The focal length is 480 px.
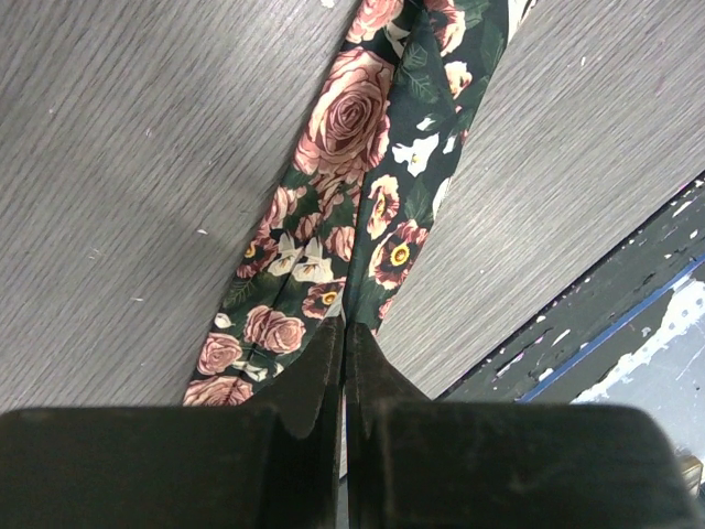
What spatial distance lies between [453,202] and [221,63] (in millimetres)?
99

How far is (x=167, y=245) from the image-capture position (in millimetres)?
155

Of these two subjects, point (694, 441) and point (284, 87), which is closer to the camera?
point (284, 87)

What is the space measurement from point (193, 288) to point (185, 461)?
0.477 ft

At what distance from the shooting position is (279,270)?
0.561 ft

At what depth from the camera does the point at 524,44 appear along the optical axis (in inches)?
6.10

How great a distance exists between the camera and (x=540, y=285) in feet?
0.785

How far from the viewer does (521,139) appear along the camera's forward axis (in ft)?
0.586

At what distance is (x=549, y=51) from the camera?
160 millimetres

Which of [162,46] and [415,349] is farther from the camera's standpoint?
[415,349]

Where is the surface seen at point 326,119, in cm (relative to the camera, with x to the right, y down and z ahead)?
(-0.8, -4.4, 14.5)

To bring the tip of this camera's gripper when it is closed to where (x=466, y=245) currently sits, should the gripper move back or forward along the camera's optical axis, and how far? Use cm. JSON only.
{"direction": "forward", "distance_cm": 5.4}

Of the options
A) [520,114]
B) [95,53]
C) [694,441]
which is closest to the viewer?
[95,53]

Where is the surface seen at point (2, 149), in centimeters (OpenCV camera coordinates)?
(-9.1, -3.0, 12.2)

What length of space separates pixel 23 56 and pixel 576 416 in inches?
5.38

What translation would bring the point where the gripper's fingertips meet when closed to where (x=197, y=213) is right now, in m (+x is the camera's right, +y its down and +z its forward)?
(-0.046, -0.035, 0.003)

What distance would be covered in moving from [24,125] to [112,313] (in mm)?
68

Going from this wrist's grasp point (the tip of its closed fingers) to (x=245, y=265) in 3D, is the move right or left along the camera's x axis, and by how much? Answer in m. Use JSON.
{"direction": "left", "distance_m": 0.034}

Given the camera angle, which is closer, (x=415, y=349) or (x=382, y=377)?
(x=382, y=377)

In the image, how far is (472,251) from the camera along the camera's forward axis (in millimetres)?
207

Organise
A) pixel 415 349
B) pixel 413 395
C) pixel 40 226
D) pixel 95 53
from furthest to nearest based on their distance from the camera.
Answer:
pixel 415 349 → pixel 40 226 → pixel 95 53 → pixel 413 395

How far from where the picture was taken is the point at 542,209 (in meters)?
0.206

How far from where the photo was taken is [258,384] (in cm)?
19.9

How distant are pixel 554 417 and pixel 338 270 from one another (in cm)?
14.5

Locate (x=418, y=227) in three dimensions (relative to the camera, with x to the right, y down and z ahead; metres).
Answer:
(0.021, -0.012, 0.156)

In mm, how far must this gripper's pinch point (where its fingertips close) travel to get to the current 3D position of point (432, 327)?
92

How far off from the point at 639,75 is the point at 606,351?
7.26 inches
